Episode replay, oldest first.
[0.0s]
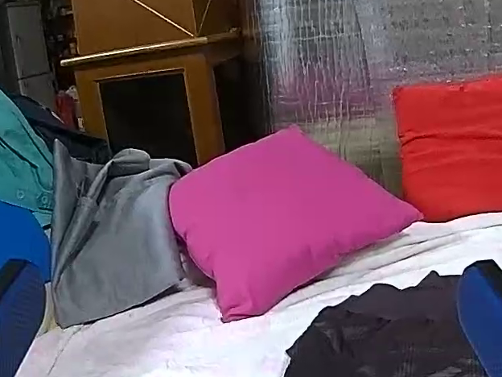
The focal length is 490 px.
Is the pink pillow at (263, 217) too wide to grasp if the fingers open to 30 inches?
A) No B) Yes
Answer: A
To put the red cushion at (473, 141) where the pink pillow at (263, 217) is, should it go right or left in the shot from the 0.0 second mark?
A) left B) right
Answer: A
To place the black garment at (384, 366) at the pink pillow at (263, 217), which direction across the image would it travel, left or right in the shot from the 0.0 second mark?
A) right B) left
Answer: B
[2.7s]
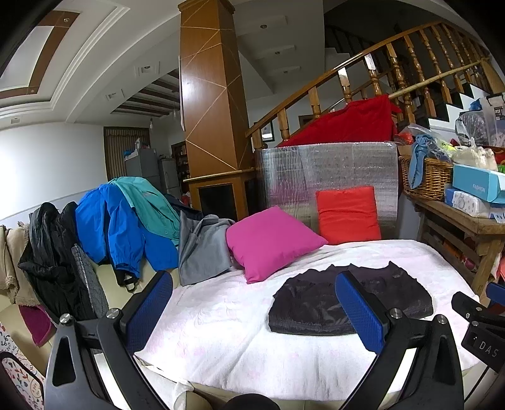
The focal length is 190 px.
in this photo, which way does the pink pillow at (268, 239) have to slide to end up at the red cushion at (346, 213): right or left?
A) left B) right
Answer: B
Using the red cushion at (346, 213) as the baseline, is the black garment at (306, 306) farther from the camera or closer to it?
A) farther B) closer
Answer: B
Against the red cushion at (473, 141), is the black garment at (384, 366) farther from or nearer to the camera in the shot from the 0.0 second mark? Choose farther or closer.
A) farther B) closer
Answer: B
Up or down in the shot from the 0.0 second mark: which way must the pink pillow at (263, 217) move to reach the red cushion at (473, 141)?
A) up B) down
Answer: A
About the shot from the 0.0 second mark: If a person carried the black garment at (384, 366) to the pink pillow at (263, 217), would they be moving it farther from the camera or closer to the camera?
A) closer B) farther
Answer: B
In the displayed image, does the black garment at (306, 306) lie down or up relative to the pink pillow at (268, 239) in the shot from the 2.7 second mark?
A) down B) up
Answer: A
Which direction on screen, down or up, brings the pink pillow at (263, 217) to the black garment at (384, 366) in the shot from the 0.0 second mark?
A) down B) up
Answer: A
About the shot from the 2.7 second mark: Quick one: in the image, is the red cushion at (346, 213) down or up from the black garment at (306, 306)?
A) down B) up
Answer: B
